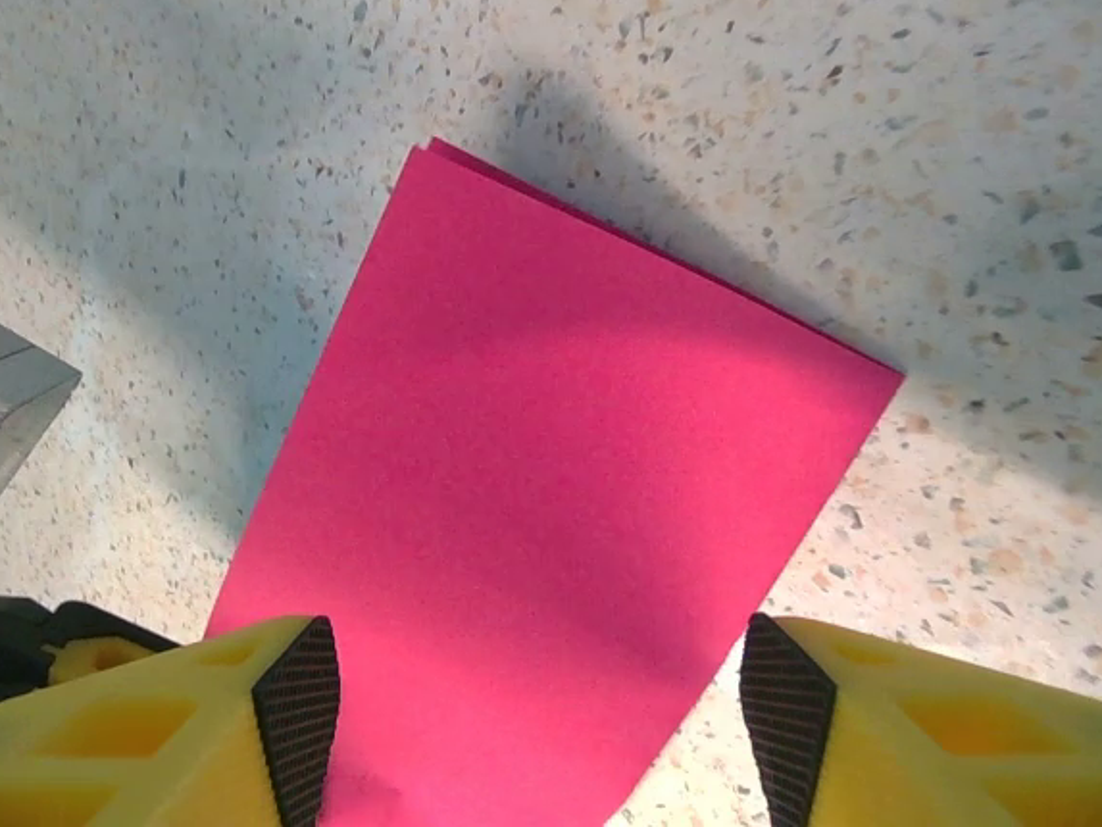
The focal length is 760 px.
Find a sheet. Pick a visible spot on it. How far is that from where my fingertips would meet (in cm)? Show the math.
Where the fingertips would meet: pixel (540, 652), depth ~ 9.3 cm
Sheet: pixel (566, 462), depth ~ 14.0 cm
Forward = object depth - fingertip depth = 14.0 - 9.3 = 4.7 cm
Right of the fingertips ~ 0.5 cm
Down from the fingertips ~ -1.8 cm
Straight-line distance = sqrt(forward**2 + right**2 + down**2) = sqrt(4.7**2 + 0.5**2 + (-1.8)**2) = 5.1 cm
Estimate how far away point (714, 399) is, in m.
0.13
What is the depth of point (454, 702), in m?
0.16
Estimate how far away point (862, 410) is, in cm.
12.5
